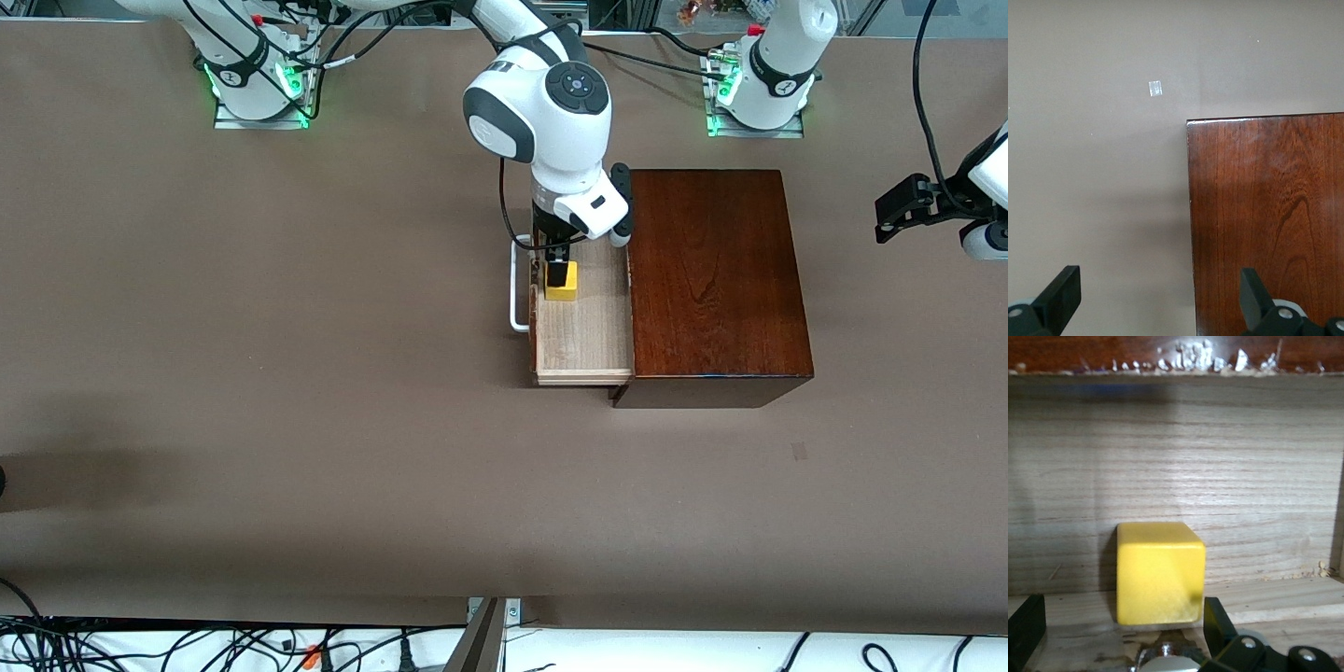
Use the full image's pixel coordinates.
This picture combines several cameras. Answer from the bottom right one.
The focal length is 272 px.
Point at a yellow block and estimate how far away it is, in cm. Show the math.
Pixel: (1160, 573)
Endpoints: (1117, 573), (1203, 573)
Size in the image = 1203 − 1117 = 86 px
Real size ≈ 4.8 cm
Distance from the camera = focal length × real size ÷ size in the image = 272 × 4.8 ÷ 86 = 15.2 cm
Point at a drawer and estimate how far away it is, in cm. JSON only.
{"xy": [1129, 462], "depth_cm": 18.3}
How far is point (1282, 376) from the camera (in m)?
0.103
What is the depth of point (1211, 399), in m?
0.182
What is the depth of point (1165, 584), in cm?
15.1
